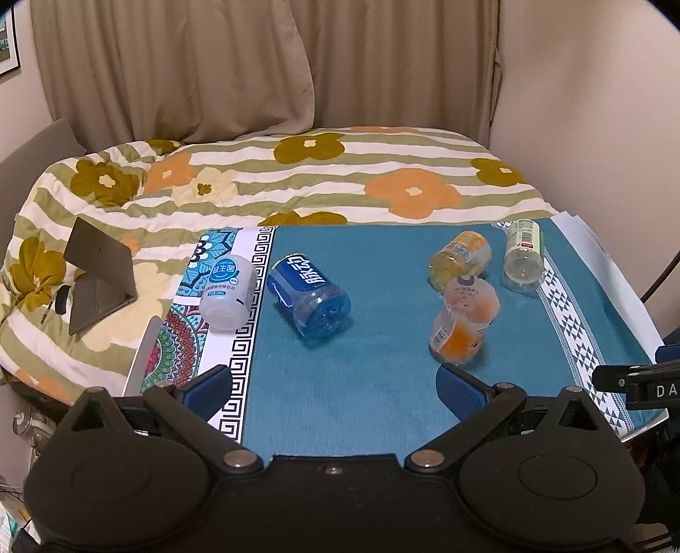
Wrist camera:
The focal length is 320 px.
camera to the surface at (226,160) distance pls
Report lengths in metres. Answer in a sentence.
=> The range from the camera to the surface at (226,160) is 1.091 m.
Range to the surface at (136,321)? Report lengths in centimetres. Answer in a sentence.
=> The depth of the surface at (136,321) is 60.8 cm.
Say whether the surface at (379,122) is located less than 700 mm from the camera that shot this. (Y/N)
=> N
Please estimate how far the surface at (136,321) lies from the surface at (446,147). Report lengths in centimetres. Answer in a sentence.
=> In the real scene, the surface at (136,321) and the surface at (446,147) are separated by 118.1 cm, point to point.
